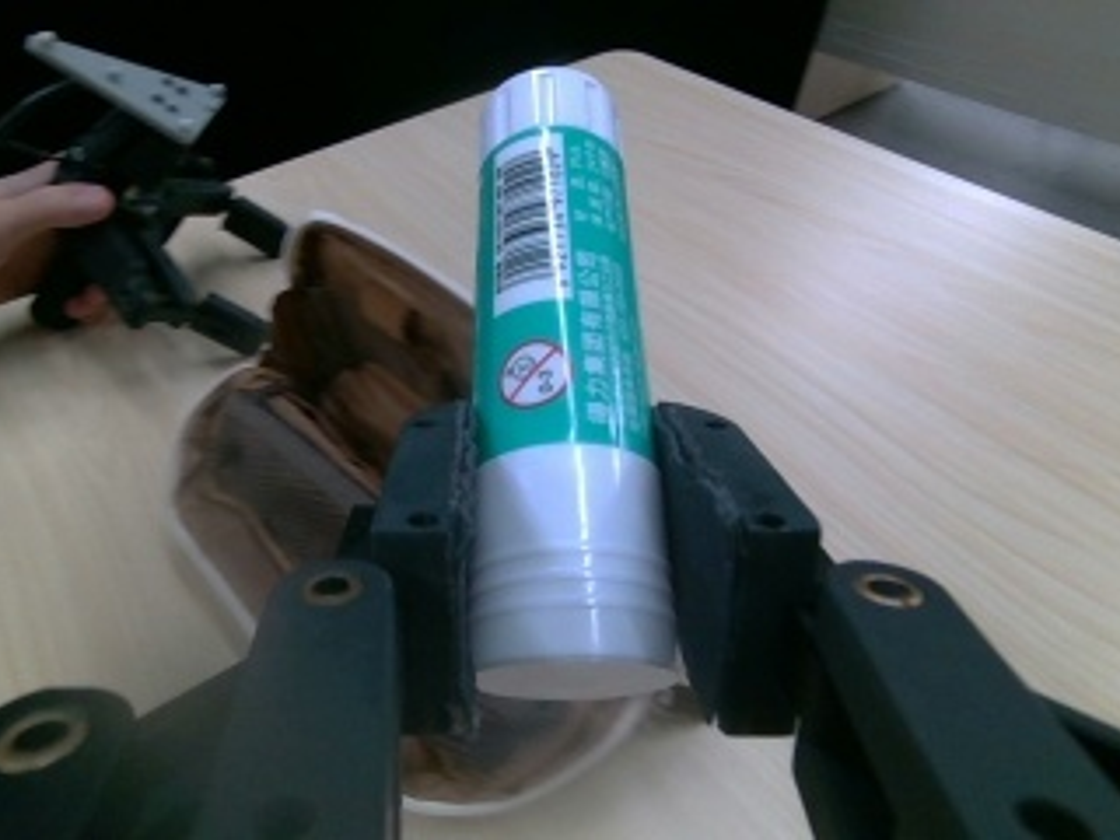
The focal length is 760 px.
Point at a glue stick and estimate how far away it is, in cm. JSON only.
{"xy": [572, 593], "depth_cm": 8.7}
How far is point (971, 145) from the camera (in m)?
1.54
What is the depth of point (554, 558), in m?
0.09
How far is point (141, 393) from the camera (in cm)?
39.9
